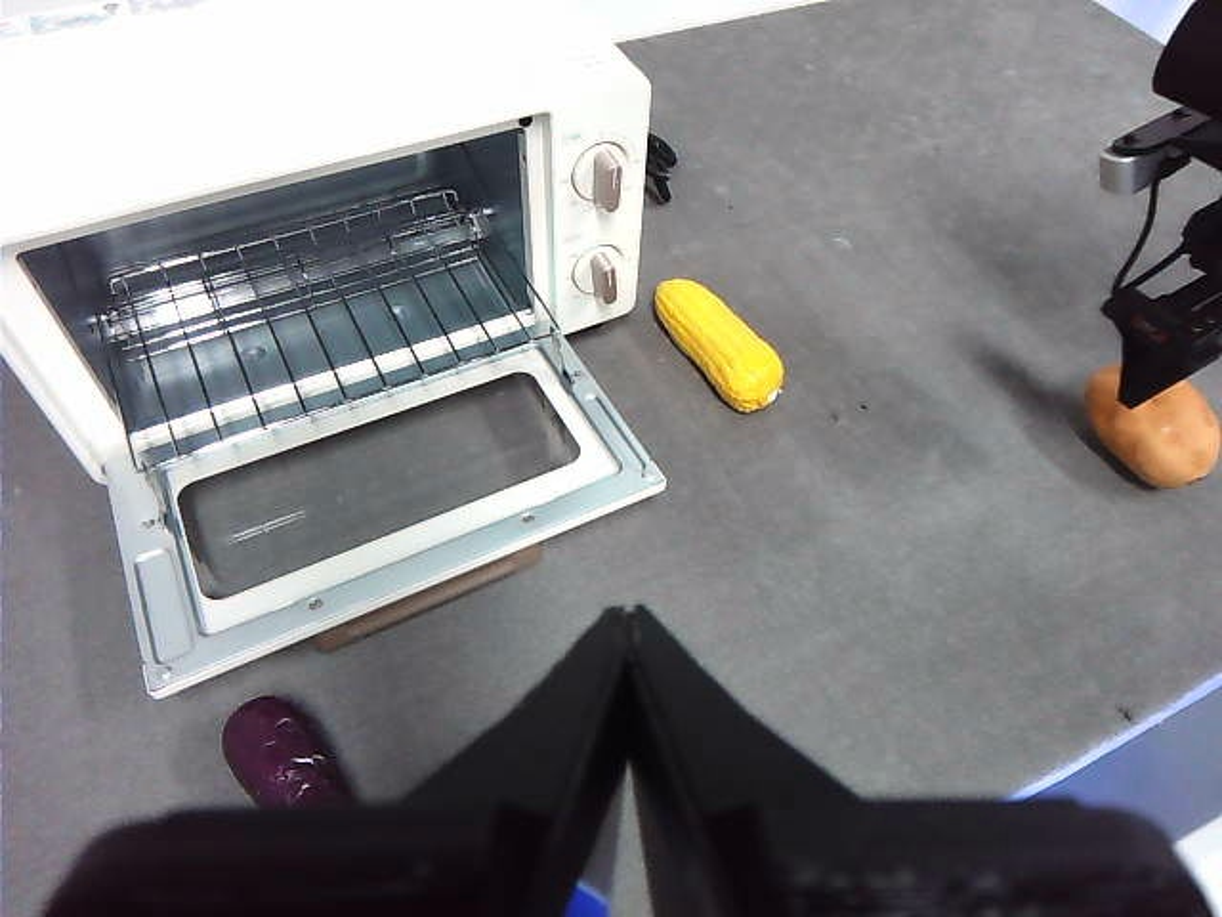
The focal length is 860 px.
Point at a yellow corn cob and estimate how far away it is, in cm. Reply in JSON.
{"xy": [720, 344], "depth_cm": 59.5}
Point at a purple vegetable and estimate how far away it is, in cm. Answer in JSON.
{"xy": [283, 751], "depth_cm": 41.8}
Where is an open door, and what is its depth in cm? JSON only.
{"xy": [384, 488], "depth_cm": 55.8}
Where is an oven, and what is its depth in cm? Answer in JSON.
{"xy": [327, 287], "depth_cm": 61.8}
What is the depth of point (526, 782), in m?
0.08
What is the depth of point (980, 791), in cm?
45.9
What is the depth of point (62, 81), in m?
0.46
